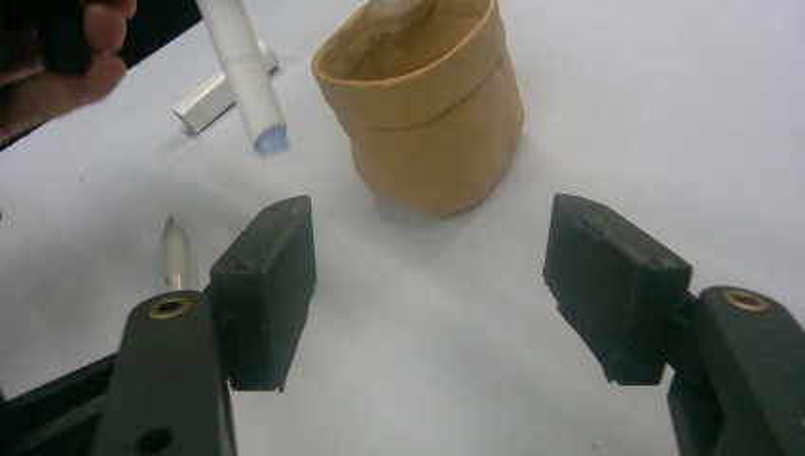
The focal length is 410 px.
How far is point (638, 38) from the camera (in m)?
0.235
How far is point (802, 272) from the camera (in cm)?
13.8
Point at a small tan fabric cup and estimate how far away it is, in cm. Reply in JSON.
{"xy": [418, 84], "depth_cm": 13.7}
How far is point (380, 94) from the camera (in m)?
0.139
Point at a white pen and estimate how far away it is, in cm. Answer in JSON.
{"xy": [175, 238], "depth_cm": 23.4}
